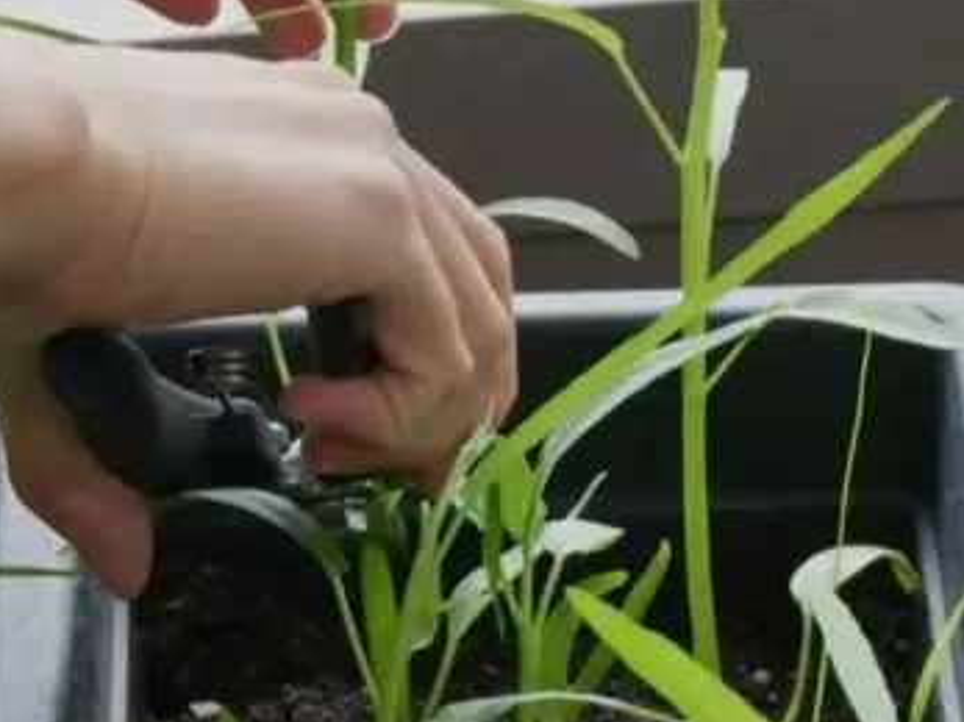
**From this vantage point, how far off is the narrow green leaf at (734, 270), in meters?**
1.160 meters.

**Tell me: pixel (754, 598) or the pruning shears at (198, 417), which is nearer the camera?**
The pruning shears at (198, 417).

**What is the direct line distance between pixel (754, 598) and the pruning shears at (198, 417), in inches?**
11.7 inches.

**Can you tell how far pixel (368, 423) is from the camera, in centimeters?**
120.9 centimeters.

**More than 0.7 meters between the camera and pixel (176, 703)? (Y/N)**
Y.

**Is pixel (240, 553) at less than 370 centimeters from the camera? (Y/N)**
Y.

